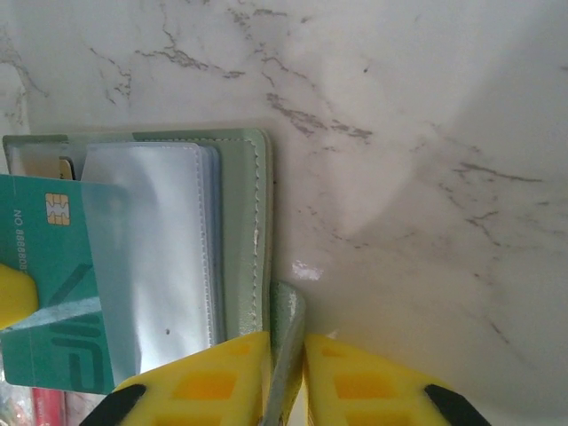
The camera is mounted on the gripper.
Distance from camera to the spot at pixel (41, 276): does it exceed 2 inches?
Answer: Yes
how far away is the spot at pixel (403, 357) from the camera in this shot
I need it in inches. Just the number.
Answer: 3.2
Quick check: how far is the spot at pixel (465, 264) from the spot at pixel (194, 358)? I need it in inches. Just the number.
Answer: 2.4
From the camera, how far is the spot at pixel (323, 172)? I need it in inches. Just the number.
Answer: 3.3
